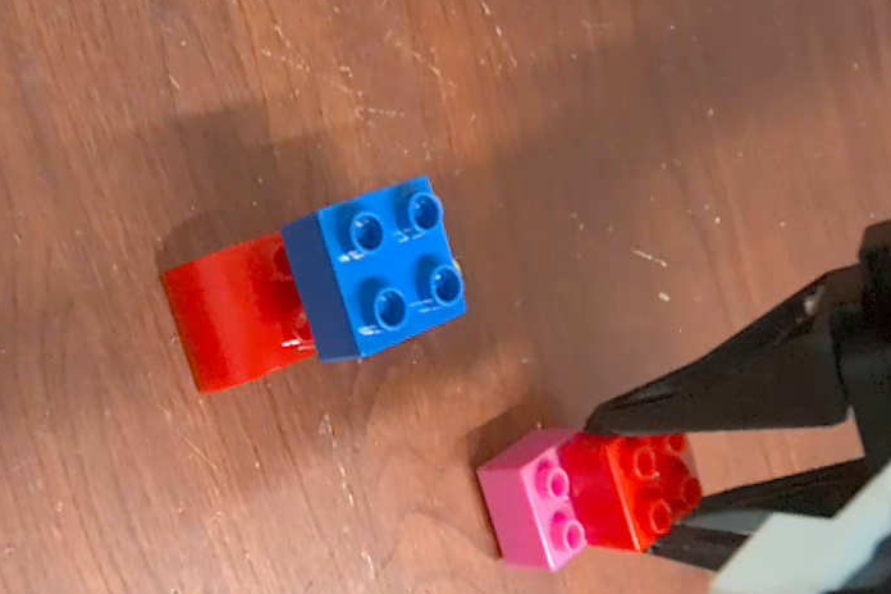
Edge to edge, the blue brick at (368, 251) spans 36mm.
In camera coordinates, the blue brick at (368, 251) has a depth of 184mm.
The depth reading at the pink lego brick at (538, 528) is 261mm.
